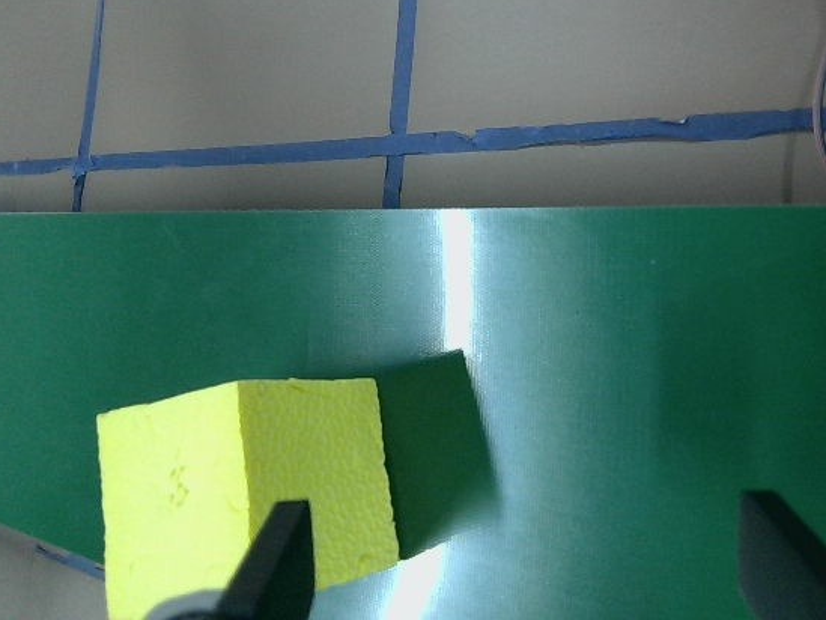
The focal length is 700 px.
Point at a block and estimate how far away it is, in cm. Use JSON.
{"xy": [249, 498], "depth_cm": 18.7}
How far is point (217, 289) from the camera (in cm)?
27.3
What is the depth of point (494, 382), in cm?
21.2
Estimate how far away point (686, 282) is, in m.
0.186
